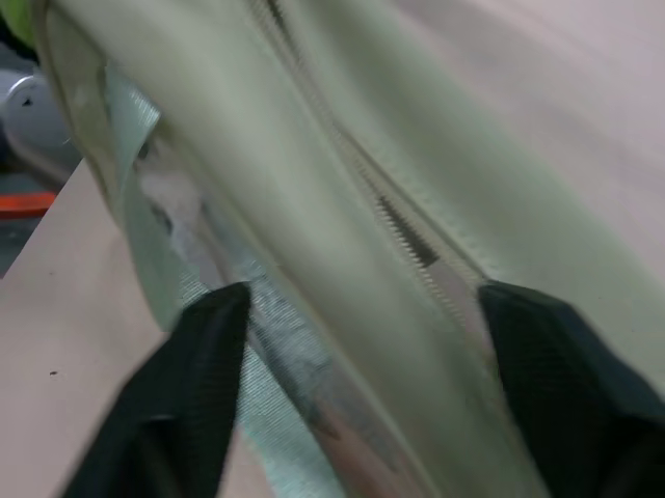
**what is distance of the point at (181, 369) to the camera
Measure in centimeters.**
6.6cm.

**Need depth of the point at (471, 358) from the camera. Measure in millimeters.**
88mm.

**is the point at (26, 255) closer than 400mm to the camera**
Yes.

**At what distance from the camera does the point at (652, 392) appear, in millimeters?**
62mm.

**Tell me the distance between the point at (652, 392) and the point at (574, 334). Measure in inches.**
0.5in.

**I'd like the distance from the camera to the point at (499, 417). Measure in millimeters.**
84mm.

